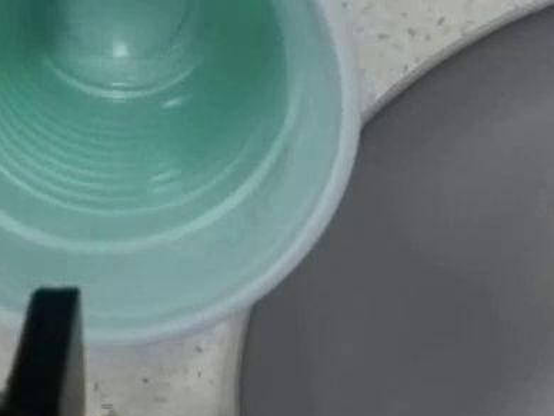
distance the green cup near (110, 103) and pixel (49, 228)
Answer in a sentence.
As the crow flies, the green cup near (110, 103) to pixel (49, 228) is 7.5 cm.
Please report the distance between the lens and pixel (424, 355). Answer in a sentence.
Pixel (424, 355) has a depth from the camera of 34.8 cm.
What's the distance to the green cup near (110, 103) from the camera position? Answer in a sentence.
The green cup near (110, 103) sits 29.6 cm from the camera.
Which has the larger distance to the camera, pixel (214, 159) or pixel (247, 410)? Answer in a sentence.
Comparing how far pixel (214, 159) and pixel (247, 410) are from the camera, the farther is pixel (247, 410).
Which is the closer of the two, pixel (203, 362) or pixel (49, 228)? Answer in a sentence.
Of pixel (203, 362) and pixel (49, 228), the shallower in depth is pixel (49, 228).
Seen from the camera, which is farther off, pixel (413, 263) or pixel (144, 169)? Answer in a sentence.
Comparing pixel (413, 263) with pixel (144, 169), the object at greater depth is pixel (413, 263).
